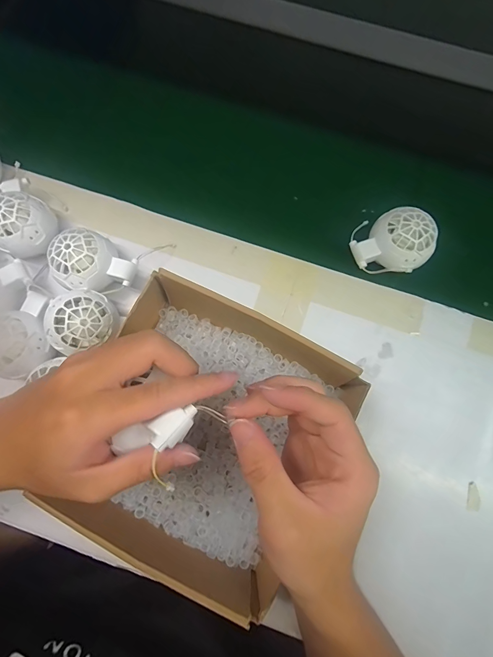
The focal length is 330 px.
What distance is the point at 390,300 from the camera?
13.69 inches

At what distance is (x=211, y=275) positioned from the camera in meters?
0.37

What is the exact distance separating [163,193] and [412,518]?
0.58 metres

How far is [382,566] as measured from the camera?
300mm

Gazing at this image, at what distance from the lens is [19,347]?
29.5 centimetres

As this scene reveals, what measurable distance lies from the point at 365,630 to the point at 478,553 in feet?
0.52

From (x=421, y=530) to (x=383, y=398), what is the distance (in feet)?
0.41

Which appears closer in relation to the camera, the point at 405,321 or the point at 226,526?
the point at 226,526

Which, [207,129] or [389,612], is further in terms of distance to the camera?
[207,129]

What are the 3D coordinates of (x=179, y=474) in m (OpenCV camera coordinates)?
(-0.063, 0.136, 0.310)

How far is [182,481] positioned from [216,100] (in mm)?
530

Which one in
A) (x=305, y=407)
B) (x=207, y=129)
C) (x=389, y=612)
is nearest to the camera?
(x=305, y=407)

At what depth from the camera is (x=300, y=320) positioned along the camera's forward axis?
351 millimetres

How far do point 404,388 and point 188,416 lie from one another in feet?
0.79

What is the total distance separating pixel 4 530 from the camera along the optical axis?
0.38m

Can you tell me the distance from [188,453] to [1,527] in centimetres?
34.3

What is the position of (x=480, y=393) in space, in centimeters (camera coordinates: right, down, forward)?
(23.4, 6.5, 33.3)

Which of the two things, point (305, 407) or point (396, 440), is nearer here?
point (305, 407)

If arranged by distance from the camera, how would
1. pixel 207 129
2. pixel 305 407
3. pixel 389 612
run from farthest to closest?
pixel 207 129 → pixel 389 612 → pixel 305 407

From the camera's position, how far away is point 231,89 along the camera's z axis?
19.60 inches

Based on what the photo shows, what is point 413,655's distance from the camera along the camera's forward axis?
0.28 m

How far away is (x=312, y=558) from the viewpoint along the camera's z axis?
180mm

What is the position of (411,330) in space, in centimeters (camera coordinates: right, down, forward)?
(17.1, 0.2, 34.3)
